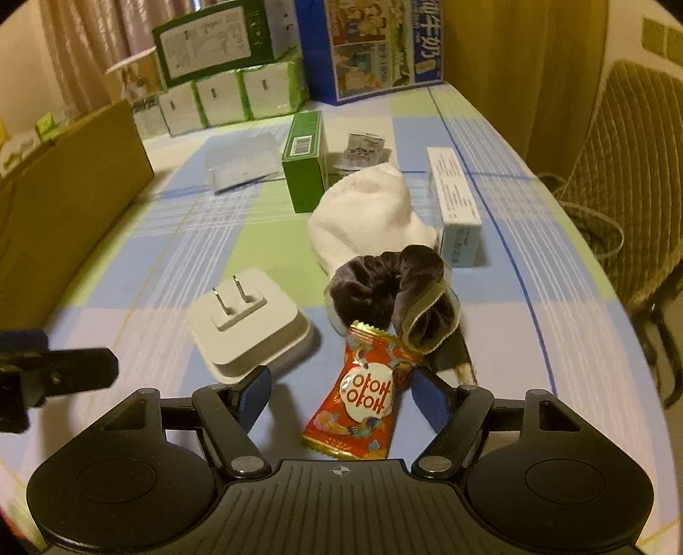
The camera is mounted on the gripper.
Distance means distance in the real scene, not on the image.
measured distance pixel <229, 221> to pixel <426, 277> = 21.0 cm
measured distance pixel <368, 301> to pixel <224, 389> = 8.8 cm
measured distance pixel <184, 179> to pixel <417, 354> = 36.5 cm
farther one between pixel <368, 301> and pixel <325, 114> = Pixel <325, 114>
